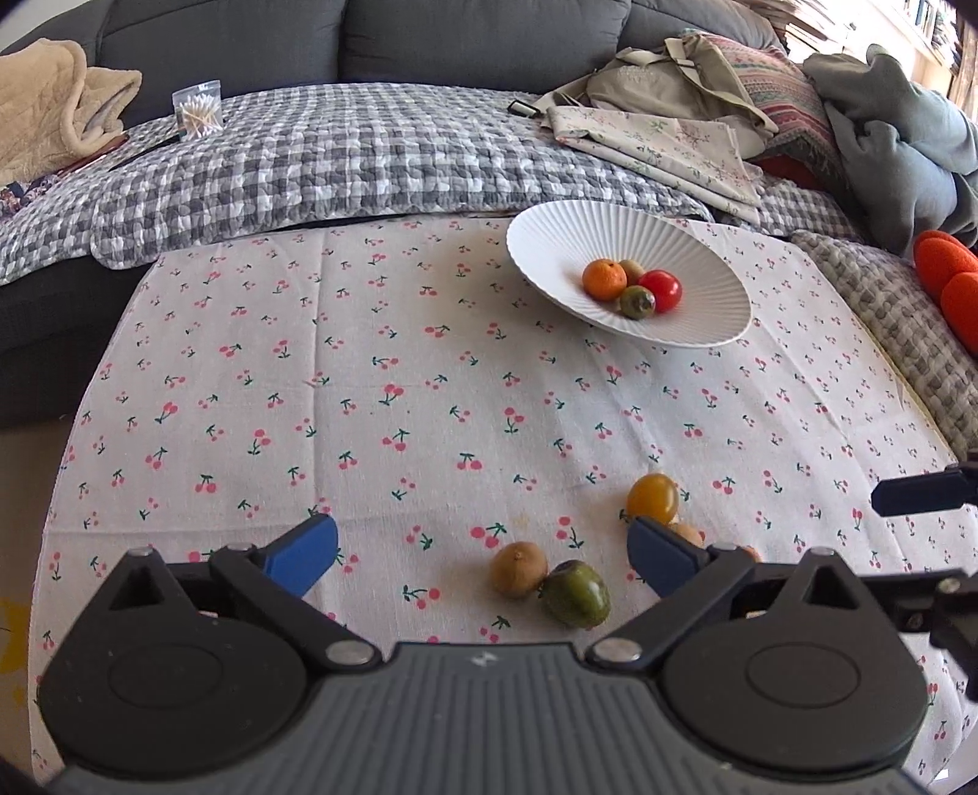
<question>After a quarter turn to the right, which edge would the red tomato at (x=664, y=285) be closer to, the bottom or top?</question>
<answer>bottom</answer>
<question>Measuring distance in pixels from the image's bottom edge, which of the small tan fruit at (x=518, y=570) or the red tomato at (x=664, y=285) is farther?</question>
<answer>the red tomato</answer>
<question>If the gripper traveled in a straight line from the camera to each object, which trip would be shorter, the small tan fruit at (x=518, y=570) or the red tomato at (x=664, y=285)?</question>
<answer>the small tan fruit</answer>
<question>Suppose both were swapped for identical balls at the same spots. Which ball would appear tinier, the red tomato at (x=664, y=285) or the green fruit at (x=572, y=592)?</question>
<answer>the red tomato</answer>
